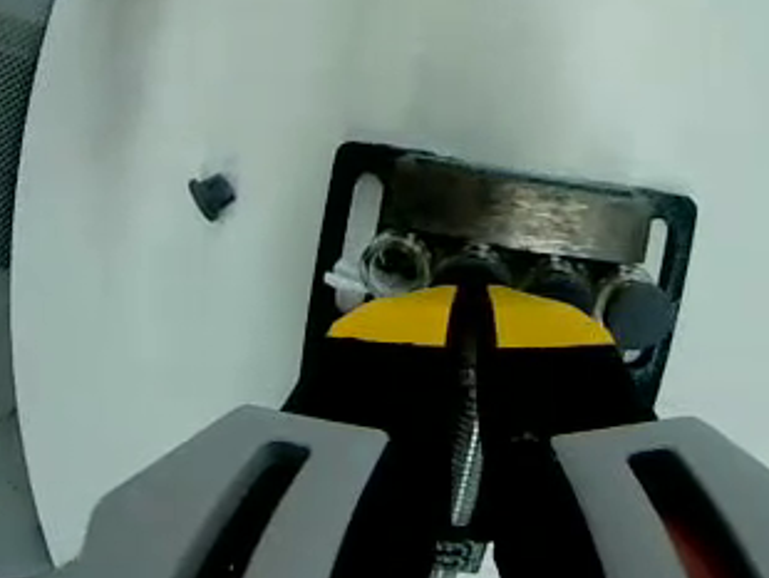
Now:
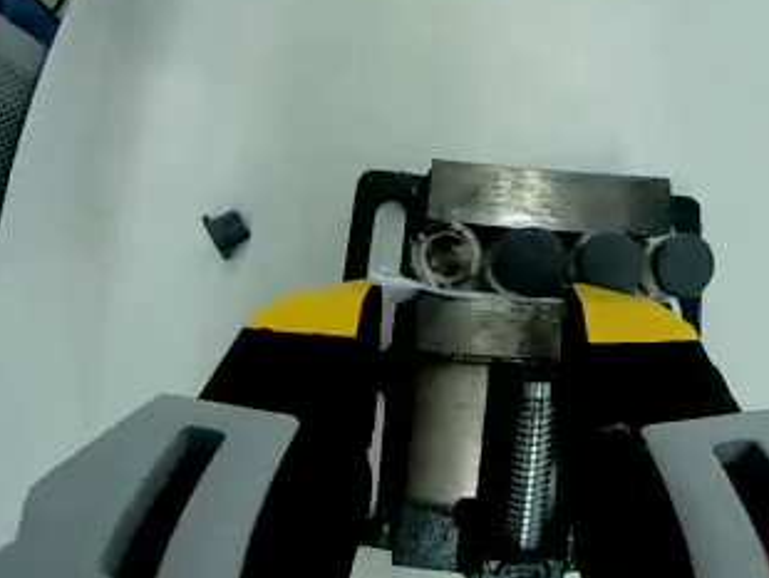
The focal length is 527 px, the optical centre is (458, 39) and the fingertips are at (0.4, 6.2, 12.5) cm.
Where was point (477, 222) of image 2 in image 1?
[435, 231]
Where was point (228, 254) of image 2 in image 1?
[213, 216]
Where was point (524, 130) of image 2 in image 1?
[521, 114]
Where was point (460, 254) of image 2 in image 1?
[411, 267]
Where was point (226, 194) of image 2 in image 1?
[218, 157]
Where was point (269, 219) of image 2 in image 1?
[255, 183]
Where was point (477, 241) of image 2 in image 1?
[428, 257]
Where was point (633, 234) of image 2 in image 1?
[601, 262]
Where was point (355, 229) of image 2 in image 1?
[332, 202]
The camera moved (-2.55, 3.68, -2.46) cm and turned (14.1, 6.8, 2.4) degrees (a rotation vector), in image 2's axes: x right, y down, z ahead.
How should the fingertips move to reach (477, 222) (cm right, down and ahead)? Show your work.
Match in image 1: (435, 231)
Lens distortion: small
Corrected for the turn = (435, 231) rotated by (-14.1, -6.8, -2.4) degrees = (376, 402)
Disparity in y = 402 - 222 = 180 px
Pixels from centre = 402 - 39 = 363 px
Depth = (focal length × move down - pixels from centre × move ahead) / disparity = (527 × 3.68 - 363 × (-2.46)) / 180 = (1939.36 - (-892.98)) / 180 = 2832.34 / 180 = 15.7 cm
Right of the camera ≈ 0.6 cm
Down from the camera ≈ 5.7 cm
From the fingertips = (right, down, depth) - fingertips = (0.6, 5.7, 15.7) - (0.4, 6.2, 12.5) = (0.2, -0.5, 3.2) cm
If I closed now, would that point be between the fingertips? no
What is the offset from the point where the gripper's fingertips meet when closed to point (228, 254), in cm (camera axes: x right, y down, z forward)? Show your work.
Match in image 1: (213, 216)
Lens distortion: noticeable, but triangulation still works here
Corrected for the turn = (213, 216) rotated by (-14.1, -6.8, -2.4) degrees = (104, 412)
Disparity in y = 412 - 254 = 158 px
Pixels from centre = 412 - 39 = 373 px
Depth = (focal length × move down - pixels from centre × move ahead) / disparity = (527 × 3.68 - 373 × (-2.46)) / 158 = (1939.36 - (-917.58)) / 158 = 2856.94 / 158 = 18.1 cm
Right of the camera ≈ -9.1 cm
Down from the camera ≈ 8.5 cm
From the fingertips = (right, down, depth) - fingertips = (-9.1, 8.5, 18.1) - (0.4, 6.2, 12.5) = (-9.5, 2.3, 5.6) cm
If I closed now, would that point be between the fingertips? no
